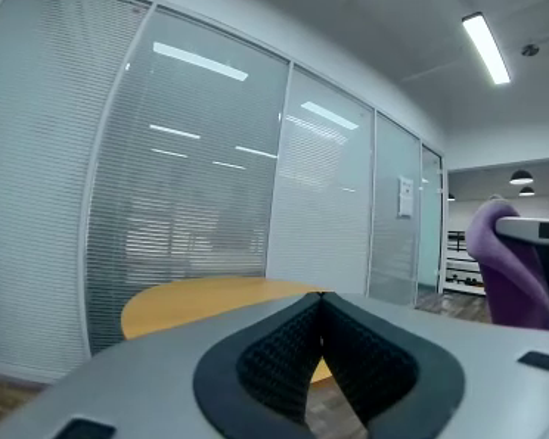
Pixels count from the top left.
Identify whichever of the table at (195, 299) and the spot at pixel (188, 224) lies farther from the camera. the spot at pixel (188, 224)
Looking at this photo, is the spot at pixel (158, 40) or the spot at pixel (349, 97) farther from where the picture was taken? the spot at pixel (349, 97)
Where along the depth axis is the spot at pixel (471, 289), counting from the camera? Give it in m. 2.67 meters
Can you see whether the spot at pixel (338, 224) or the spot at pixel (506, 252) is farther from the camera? the spot at pixel (338, 224)
